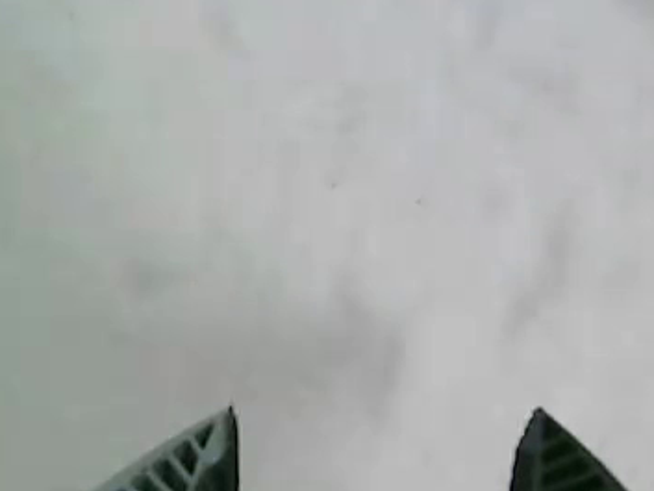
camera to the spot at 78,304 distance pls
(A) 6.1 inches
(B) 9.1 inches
A
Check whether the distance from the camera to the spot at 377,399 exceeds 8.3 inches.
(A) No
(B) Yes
A
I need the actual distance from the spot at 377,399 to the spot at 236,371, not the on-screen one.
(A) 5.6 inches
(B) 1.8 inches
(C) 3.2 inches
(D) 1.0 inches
D
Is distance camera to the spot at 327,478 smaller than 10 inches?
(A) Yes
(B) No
A
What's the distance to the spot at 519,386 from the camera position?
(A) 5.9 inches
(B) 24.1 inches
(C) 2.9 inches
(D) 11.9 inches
A
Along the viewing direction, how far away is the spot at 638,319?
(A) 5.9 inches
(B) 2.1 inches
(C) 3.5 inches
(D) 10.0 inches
A
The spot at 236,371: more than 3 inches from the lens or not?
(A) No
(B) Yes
B
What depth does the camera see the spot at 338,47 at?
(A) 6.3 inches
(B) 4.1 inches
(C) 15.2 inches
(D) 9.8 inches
A
